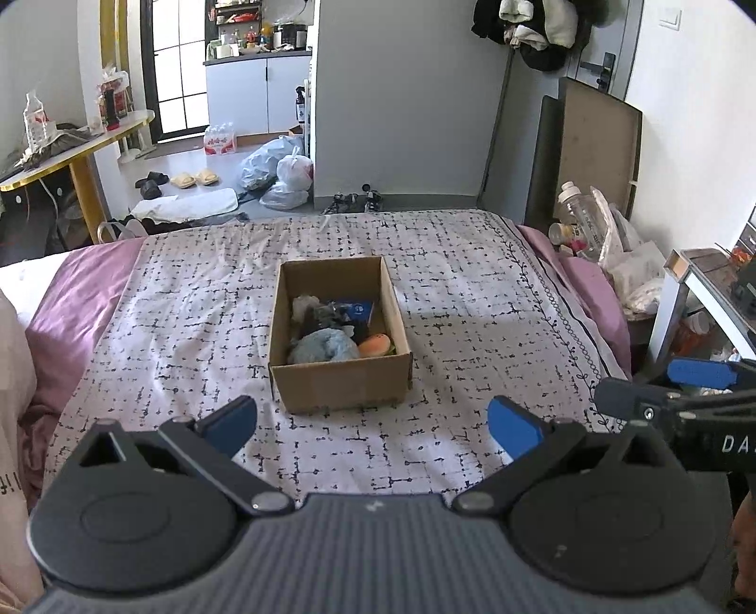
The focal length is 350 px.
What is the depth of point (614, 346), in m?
0.577
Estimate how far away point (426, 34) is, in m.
1.183
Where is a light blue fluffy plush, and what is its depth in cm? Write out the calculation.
Pixel: (329, 344)
Endpoints: (294, 347), (354, 343)
Span in the image = sqrt((354 - 294)^2 + (347 - 343)^2) = 60 px
Physical span: about 7.6 cm
Distance from the camera = focal length * physical span / span in the image = 350 * 7.6 / 60 = 44.3 cm
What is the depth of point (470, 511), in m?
0.057
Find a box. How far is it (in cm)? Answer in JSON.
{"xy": [360, 382], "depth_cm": 38.6}
